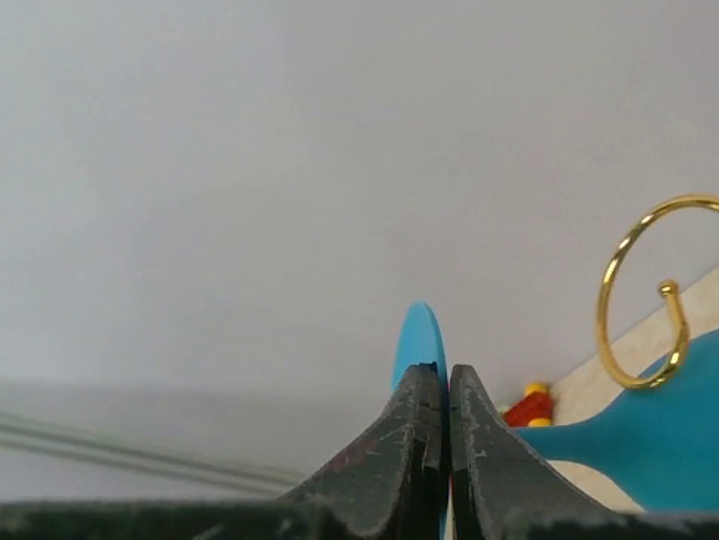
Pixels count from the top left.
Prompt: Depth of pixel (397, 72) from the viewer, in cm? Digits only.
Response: 46.9

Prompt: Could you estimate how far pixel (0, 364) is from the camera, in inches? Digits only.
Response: 31.9

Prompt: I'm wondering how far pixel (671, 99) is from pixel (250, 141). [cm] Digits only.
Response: 33.0

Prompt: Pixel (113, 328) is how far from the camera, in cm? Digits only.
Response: 74.5

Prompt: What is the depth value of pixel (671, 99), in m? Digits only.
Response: 0.452

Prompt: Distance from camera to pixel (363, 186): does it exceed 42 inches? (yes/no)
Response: no

